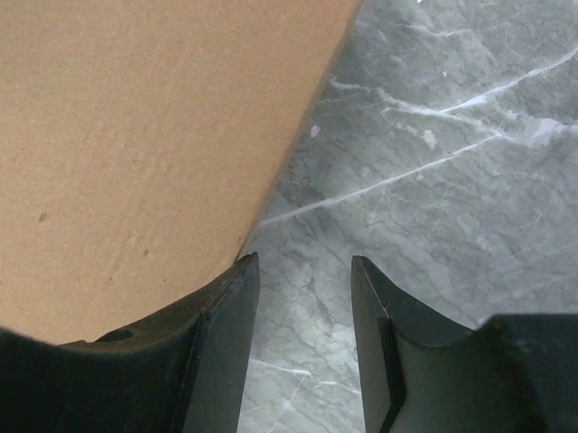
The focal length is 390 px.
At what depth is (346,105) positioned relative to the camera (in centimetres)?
18.0

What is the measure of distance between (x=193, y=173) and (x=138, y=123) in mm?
33

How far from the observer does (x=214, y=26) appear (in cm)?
17.6

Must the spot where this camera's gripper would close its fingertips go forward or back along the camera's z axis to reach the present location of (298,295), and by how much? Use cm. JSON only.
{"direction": "forward", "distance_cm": 4.9}

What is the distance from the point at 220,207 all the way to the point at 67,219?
0.242ft

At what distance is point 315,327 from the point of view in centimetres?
20.1

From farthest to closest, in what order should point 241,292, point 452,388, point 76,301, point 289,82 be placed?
point 76,301
point 289,82
point 241,292
point 452,388

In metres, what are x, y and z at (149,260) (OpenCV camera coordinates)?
(-0.067, 0.021, 0.196)

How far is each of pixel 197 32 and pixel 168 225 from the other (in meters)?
0.089

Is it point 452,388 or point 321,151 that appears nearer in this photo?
point 452,388

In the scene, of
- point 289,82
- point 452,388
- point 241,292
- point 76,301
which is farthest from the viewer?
point 76,301

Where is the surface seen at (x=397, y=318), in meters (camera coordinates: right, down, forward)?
(0.023, 0.022, 0.081)

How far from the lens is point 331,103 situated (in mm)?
181

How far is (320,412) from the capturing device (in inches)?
8.27

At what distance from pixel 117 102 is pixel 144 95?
1.3 cm

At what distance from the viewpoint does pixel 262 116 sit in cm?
18.1

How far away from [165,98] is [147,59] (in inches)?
0.74

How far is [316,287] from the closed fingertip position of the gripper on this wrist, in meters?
0.052

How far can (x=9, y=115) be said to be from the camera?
7.40 inches

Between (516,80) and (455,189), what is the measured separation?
0.057 m

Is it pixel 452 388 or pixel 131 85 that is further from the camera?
pixel 131 85

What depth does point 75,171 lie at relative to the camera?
0.625 ft

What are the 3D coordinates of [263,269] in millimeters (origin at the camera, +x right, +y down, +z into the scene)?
(-12, 26, 197)

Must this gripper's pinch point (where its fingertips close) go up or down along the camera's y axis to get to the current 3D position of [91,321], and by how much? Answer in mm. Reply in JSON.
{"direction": "down", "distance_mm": 34}

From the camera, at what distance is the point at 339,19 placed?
0.172m

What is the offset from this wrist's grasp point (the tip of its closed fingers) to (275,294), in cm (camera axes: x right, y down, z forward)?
(-1.3, 2.1, 5.0)
